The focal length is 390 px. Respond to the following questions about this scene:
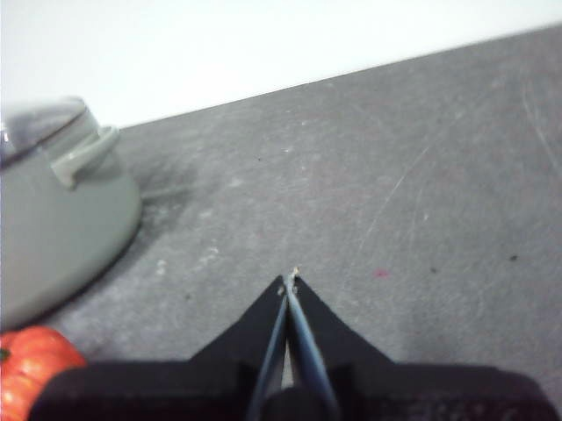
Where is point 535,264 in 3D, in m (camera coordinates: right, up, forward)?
(0.164, -0.037, 0.264)

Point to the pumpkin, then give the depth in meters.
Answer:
[35,364], 0.243 meters

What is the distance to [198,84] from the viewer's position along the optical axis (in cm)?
76.6

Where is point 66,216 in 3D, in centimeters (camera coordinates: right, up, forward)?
(-18.8, -0.6, 33.7)

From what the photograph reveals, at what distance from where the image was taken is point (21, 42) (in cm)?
73.9

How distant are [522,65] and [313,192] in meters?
0.363

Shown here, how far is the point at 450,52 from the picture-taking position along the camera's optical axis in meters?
0.660

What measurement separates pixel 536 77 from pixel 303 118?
306 millimetres

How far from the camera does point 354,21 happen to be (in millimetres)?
682

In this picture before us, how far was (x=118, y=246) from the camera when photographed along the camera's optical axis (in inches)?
15.21

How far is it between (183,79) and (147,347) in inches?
23.36

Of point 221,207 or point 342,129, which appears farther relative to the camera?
point 342,129

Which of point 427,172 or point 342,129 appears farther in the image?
point 342,129

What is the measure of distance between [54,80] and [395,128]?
677 mm

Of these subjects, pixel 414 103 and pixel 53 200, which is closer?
pixel 53 200

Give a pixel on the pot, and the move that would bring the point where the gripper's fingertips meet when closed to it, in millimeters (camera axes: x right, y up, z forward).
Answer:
(61, 228), offset (-190, 10, 201)

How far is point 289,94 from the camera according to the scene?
714mm

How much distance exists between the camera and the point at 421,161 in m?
0.405

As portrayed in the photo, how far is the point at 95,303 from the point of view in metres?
0.358
